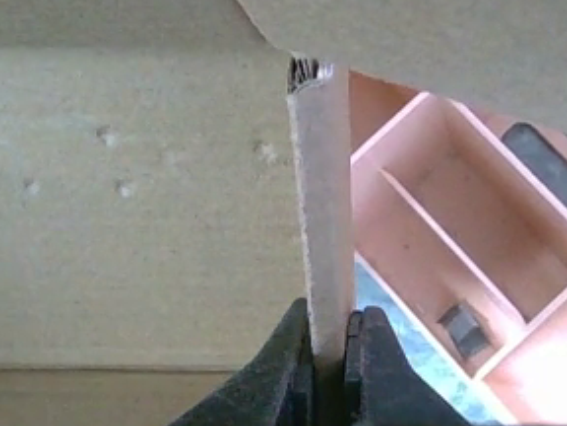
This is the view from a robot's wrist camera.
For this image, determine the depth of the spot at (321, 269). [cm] 10.5
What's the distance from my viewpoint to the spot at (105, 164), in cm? 15.9
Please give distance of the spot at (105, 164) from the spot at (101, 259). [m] 0.022
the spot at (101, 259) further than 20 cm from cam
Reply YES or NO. NO.
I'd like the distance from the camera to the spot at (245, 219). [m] 0.160
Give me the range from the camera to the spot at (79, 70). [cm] 15.0
